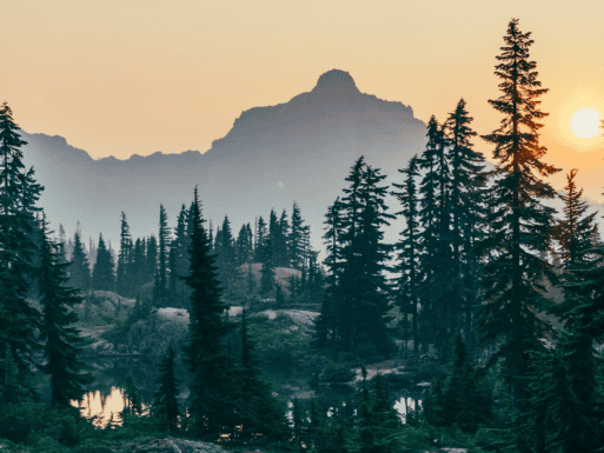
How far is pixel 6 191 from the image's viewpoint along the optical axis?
145 feet

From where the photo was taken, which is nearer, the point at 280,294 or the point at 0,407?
the point at 0,407

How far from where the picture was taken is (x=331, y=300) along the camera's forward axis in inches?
2315

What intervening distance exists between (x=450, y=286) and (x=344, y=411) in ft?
44.3

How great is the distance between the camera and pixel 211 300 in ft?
89.8

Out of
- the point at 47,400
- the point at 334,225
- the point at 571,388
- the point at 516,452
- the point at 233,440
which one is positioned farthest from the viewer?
the point at 334,225

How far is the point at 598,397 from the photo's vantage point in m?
14.0

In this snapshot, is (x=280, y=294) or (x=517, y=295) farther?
(x=280, y=294)

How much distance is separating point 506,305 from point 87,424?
17.3 meters

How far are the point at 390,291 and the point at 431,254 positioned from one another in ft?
28.6

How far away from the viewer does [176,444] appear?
19410 mm

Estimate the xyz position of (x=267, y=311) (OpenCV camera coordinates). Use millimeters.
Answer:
(-3463, 9334, 72738)

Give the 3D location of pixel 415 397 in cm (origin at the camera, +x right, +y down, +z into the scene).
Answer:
(776, 1165, 4341)

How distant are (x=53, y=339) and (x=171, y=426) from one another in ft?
35.6

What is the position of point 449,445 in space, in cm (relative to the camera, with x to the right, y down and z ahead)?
(548, 815, 2346)

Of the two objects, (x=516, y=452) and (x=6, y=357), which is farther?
(x=6, y=357)

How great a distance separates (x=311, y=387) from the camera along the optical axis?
5009 cm

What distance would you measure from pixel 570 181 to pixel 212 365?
17.1 meters

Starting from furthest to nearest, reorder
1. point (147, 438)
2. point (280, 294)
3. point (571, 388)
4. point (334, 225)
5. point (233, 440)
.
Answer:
point (280, 294), point (334, 225), point (233, 440), point (147, 438), point (571, 388)

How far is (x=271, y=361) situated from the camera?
5949cm

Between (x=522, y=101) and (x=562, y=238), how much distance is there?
6265 millimetres

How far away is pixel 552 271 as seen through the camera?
27.6 metres

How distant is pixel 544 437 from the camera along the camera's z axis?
15101mm
